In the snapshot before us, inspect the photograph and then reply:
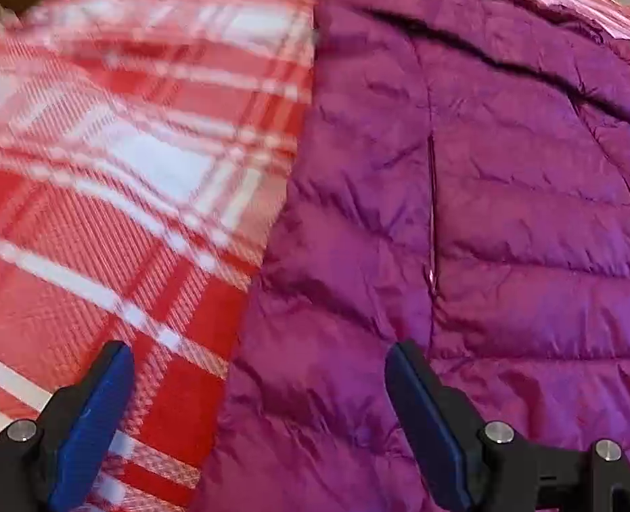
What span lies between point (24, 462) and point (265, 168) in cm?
17.0

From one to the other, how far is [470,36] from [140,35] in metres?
0.274

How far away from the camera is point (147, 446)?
0.119 meters

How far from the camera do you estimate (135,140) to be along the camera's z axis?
0.200 metres

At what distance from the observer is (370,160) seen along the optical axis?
0.694 ft

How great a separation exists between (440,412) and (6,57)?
37.4 centimetres

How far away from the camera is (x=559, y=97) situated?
0.296 meters

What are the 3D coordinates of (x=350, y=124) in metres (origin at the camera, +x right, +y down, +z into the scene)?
(0.021, -0.073, 0.226)

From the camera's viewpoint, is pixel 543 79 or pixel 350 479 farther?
pixel 543 79

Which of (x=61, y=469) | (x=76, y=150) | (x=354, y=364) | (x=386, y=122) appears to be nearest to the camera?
(x=61, y=469)

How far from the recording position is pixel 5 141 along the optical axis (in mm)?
185

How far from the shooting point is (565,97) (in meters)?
0.298

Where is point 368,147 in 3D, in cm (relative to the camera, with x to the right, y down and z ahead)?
(2.9, -5.7, 21.7)

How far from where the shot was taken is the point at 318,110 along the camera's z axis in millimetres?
229

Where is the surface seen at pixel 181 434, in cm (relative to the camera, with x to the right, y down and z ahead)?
(-4.2, 6.0, 12.4)

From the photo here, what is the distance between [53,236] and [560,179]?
0.289m

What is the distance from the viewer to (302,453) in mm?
126

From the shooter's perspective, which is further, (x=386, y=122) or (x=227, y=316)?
(x=386, y=122)

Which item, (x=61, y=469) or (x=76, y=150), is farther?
(x=76, y=150)

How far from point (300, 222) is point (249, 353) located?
6.1cm

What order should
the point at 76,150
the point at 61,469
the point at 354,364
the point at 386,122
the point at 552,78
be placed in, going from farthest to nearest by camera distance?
the point at 552,78, the point at 386,122, the point at 76,150, the point at 354,364, the point at 61,469

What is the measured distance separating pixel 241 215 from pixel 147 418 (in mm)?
95

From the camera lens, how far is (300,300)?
0.158 m
